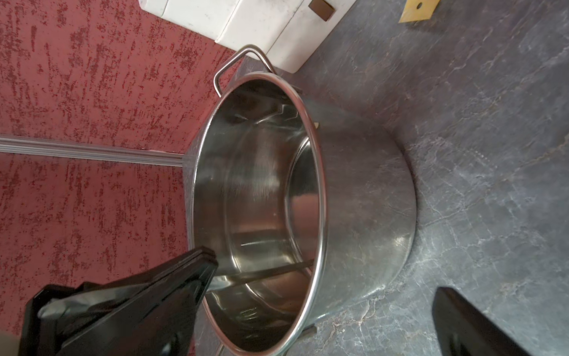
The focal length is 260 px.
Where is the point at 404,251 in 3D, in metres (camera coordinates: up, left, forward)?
(-0.075, -0.132, 0.275)

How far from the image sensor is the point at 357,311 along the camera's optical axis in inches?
13.69

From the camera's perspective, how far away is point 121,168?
910 millimetres

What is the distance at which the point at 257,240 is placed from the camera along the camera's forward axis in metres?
0.411

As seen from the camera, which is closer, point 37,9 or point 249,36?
point 249,36

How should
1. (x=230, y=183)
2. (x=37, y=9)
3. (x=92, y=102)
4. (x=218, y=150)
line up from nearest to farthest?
(x=218, y=150), (x=230, y=183), (x=37, y=9), (x=92, y=102)

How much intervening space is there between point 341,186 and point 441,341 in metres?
0.113

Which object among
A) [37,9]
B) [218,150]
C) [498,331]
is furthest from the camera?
[37,9]

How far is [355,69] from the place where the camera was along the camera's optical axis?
14.45 inches

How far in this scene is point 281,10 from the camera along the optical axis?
14.20 inches

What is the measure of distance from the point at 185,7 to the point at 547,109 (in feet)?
1.364

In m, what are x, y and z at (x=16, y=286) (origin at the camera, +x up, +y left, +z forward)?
(-0.231, 0.612, 0.677)

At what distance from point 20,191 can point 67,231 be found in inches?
5.81

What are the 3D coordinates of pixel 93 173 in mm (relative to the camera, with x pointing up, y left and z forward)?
(18, 585, 860)

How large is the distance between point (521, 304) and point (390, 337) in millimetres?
145

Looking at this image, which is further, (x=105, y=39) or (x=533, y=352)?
(x=105, y=39)

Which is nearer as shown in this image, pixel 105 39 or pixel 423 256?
pixel 423 256

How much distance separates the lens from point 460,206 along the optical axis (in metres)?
0.252

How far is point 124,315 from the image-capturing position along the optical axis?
0.150 m

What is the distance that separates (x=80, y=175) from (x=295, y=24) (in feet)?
2.625

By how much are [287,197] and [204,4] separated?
288 millimetres

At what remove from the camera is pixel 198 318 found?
760mm

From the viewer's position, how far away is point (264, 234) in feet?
1.373
